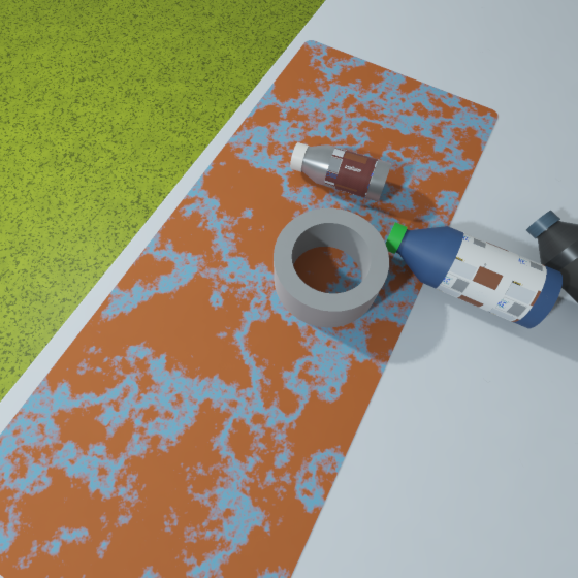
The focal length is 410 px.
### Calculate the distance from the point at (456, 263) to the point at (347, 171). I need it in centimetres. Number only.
15.2

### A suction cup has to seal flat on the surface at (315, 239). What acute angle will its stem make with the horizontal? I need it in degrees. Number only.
0

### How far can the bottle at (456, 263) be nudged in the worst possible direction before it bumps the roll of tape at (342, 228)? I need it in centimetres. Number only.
0.5

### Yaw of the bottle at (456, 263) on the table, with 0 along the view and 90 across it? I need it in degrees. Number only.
67

